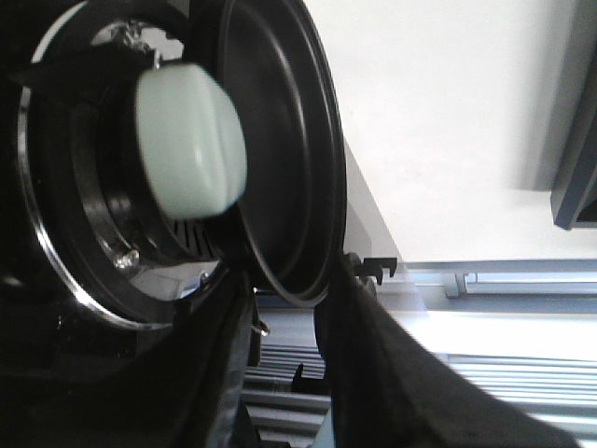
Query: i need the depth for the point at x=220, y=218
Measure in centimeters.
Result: It's roughly 16.9cm from the lens.
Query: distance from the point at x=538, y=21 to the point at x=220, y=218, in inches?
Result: Just about 18.0in.
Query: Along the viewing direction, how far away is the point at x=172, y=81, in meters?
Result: Maybe 0.081m.
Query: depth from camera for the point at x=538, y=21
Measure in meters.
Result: Depth: 0.477m.
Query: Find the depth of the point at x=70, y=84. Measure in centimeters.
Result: Depth: 16.5cm.
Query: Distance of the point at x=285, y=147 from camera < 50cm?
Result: yes
